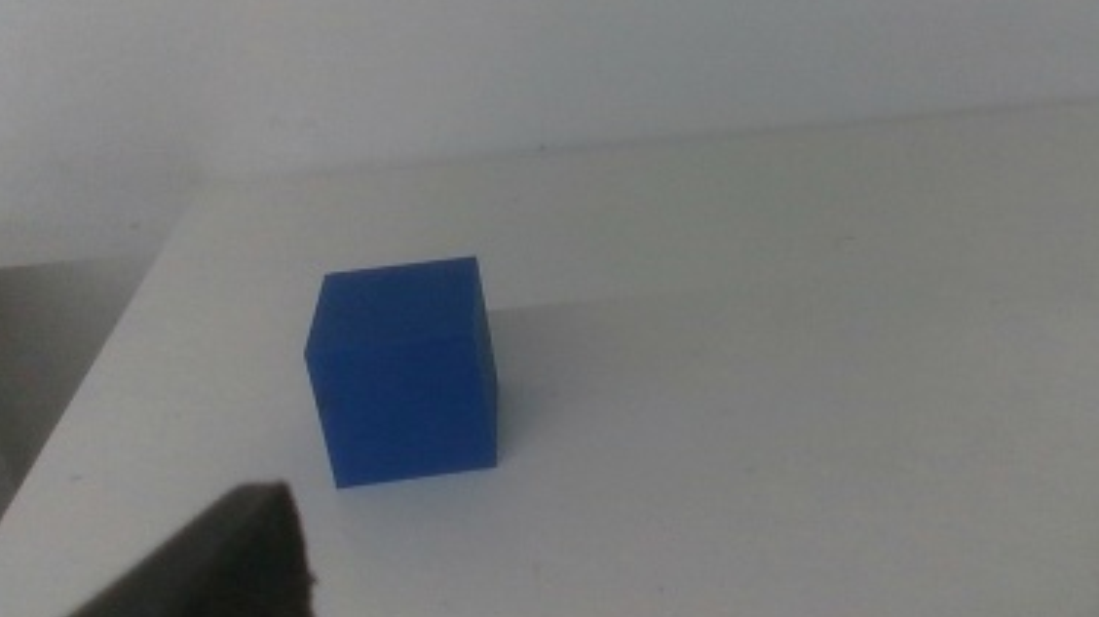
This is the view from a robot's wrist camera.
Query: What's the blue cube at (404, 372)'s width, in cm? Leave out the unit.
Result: 5.3
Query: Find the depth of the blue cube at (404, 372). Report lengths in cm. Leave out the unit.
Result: 40.1
